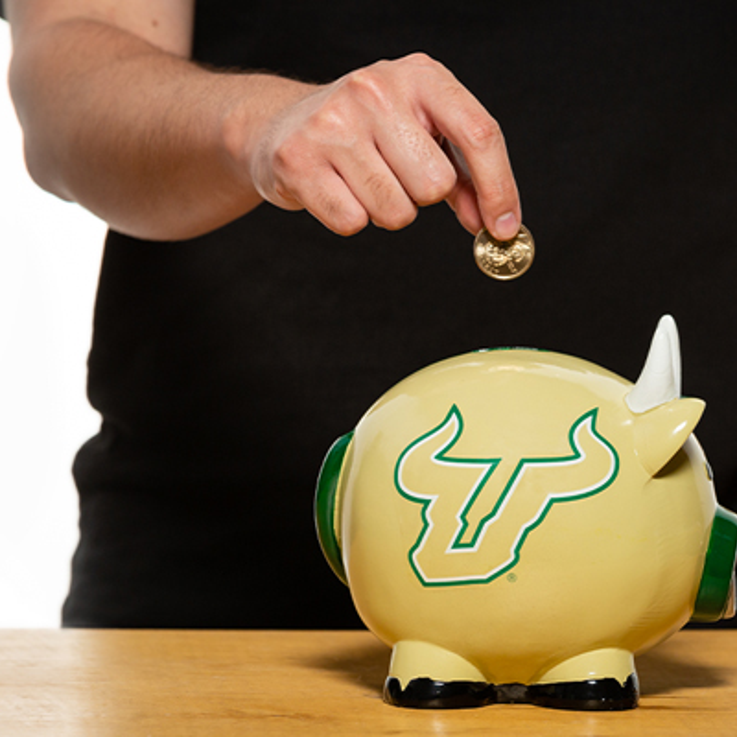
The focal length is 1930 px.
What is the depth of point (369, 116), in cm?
80.6
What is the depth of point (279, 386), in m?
1.169
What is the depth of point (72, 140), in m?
1.032
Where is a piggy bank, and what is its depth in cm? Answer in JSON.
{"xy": [529, 527], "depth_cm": 78.2}
